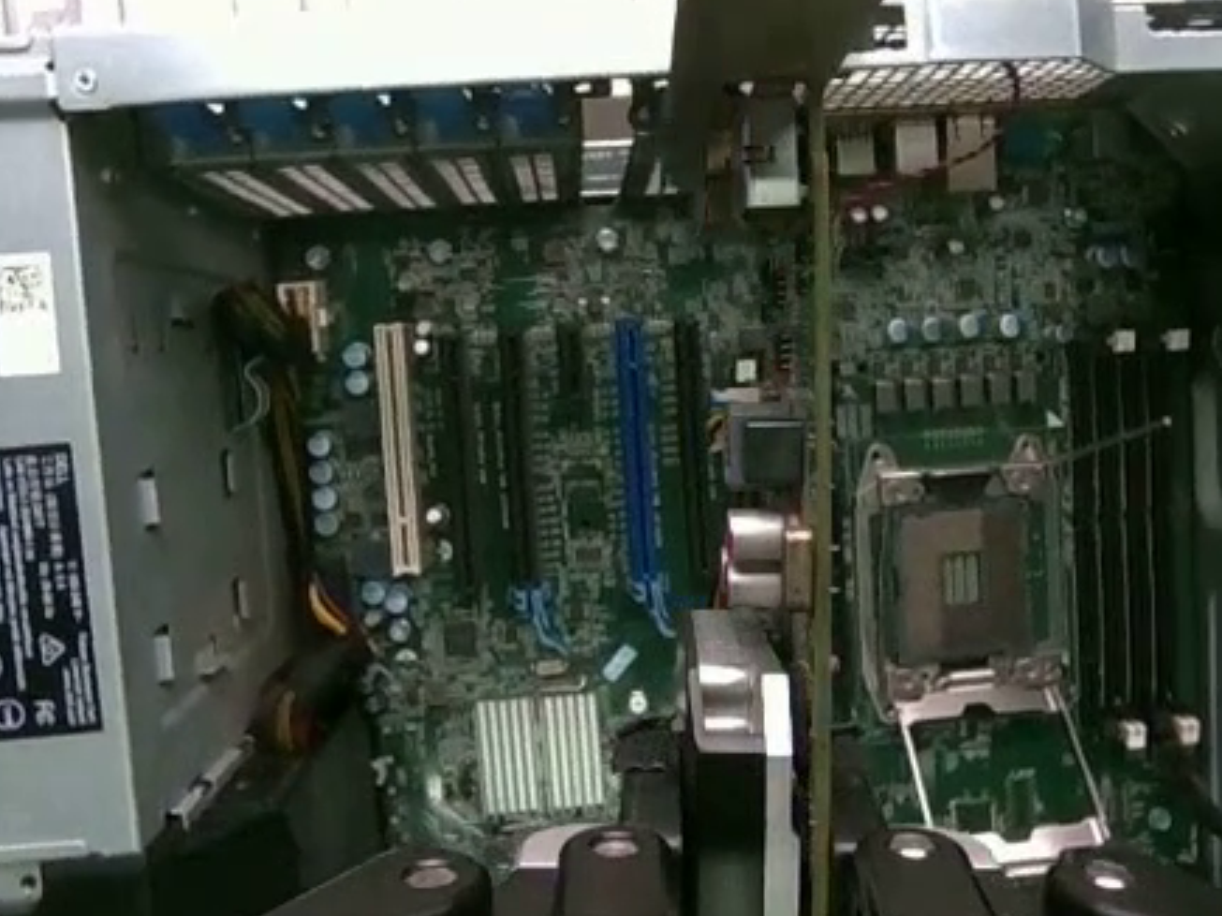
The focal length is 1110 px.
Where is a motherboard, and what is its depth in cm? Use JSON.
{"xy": [549, 389], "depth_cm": 39.0}
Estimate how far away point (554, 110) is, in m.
0.275
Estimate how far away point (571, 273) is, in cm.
38.9
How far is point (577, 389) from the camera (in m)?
0.385
